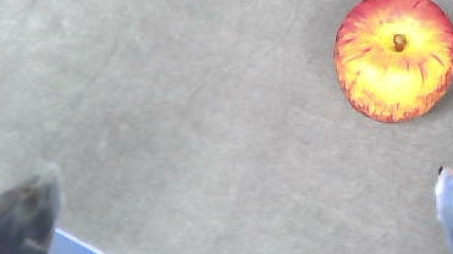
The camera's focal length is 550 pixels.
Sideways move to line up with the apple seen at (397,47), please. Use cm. right by 7.9
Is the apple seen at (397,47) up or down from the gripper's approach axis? down
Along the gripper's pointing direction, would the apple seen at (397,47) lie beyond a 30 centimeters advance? no
